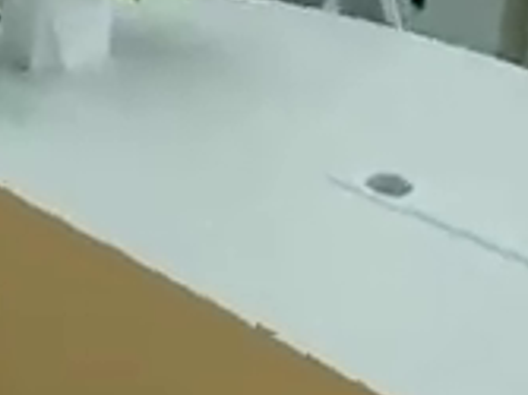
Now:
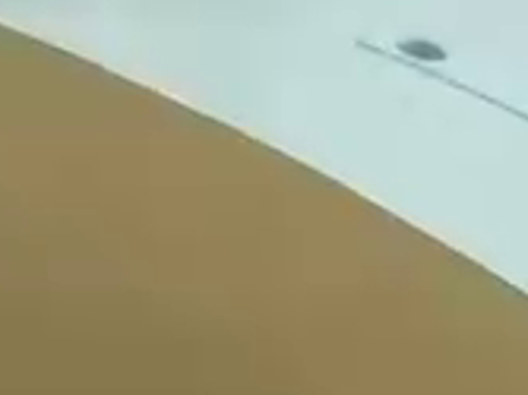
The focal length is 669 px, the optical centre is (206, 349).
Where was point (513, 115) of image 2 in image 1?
[470, 243]
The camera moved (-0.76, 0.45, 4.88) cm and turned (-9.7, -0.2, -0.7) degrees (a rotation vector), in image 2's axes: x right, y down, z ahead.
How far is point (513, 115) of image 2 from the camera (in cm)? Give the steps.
In image 1: (470, 243)
Lens distortion: too large to triangulate
Depth ≈ 40.5 cm
